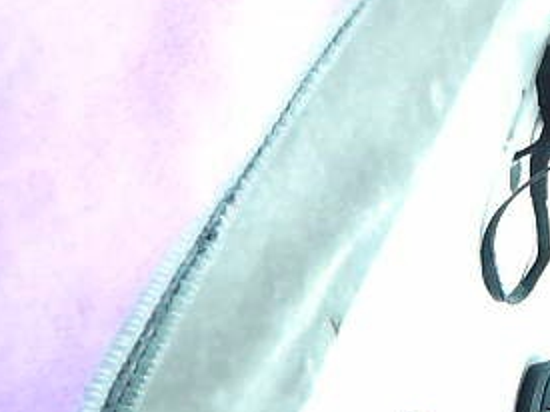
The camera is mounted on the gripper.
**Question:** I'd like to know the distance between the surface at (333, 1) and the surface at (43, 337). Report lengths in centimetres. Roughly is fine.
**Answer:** Looks like 14 centimetres.

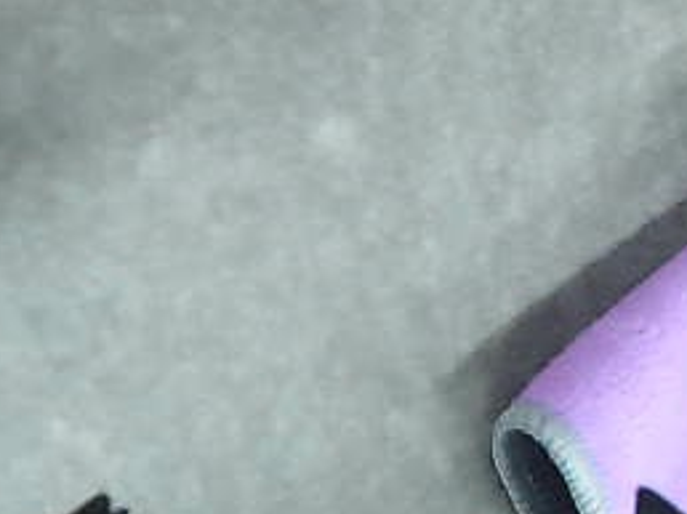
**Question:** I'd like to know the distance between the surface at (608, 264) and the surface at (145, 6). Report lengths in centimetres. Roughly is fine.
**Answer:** Looks like 12 centimetres.

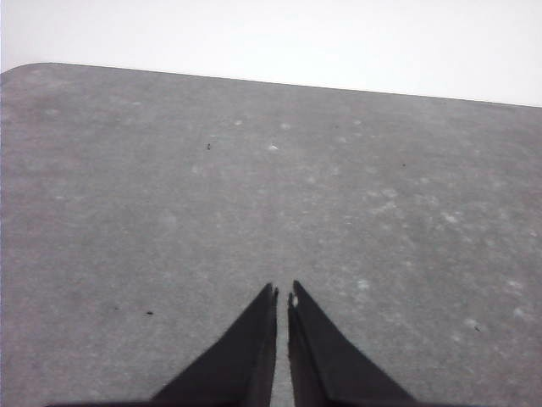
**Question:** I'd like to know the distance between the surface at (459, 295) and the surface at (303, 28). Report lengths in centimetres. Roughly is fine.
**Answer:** Looks like 53 centimetres.

